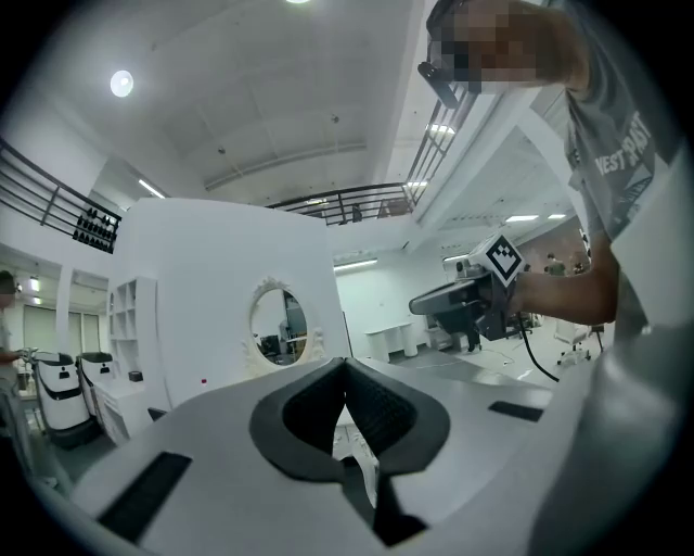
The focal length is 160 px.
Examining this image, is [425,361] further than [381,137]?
No

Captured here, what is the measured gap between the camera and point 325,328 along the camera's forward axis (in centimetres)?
111.3

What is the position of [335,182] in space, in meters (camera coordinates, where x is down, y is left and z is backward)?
(-3.579, 0.412, -5.643)

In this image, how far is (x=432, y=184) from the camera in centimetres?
213.3

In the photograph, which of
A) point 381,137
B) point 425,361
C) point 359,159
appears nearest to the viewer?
point 425,361

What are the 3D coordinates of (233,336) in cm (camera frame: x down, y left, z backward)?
(44.5, 86.5, -107.4)

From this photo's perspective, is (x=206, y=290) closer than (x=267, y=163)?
Yes

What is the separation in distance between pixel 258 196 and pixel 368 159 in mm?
4129

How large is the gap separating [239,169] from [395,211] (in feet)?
15.996

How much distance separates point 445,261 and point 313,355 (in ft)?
15.367

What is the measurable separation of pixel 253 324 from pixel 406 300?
3.605 metres

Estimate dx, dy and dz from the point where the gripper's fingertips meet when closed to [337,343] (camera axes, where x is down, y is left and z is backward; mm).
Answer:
(403, 69, -983)

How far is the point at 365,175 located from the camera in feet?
18.236

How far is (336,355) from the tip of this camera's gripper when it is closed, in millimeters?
1080

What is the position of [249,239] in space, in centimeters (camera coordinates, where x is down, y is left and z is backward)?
(-32.8, 81.8, -125.3)

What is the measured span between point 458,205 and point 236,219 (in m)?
2.964

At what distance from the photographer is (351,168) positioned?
515.8 centimetres

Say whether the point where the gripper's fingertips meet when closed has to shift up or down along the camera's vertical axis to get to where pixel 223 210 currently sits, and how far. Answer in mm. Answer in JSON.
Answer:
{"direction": "up", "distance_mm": 730}

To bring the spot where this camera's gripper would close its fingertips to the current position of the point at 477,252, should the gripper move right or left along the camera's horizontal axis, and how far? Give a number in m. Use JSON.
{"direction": "right", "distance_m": 0.224}

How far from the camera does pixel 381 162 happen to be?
4264mm

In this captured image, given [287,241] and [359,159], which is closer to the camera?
[287,241]

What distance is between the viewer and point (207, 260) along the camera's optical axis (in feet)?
4.002

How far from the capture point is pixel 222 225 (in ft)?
4.251

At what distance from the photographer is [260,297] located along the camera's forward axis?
113.1 centimetres

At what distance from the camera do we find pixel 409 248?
3945 millimetres

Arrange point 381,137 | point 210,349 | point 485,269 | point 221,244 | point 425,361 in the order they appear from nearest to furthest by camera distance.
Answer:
point 485,269 < point 210,349 < point 221,244 < point 425,361 < point 381,137

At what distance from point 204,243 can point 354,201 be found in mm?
2938
